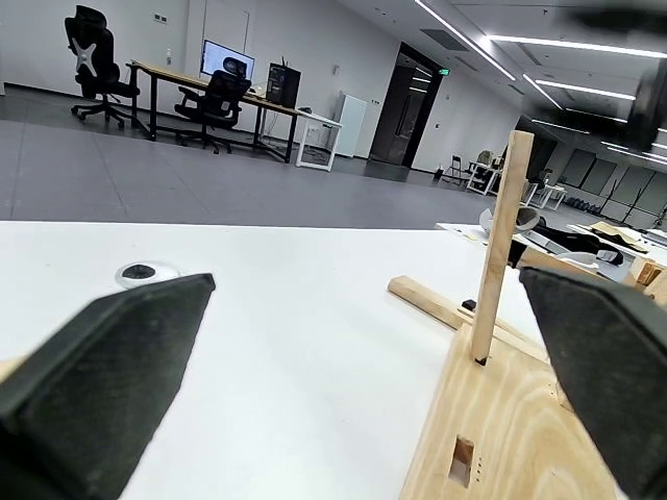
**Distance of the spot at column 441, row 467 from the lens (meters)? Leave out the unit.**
0.209

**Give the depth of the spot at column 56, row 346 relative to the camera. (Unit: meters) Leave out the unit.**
0.051

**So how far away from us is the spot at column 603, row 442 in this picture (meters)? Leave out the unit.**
0.065

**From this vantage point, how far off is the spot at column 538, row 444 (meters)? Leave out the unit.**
0.243

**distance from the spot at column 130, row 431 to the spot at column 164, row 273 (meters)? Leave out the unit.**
0.333

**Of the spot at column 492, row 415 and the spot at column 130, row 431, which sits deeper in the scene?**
spot at column 492, row 415

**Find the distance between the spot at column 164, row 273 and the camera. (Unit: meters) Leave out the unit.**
0.349

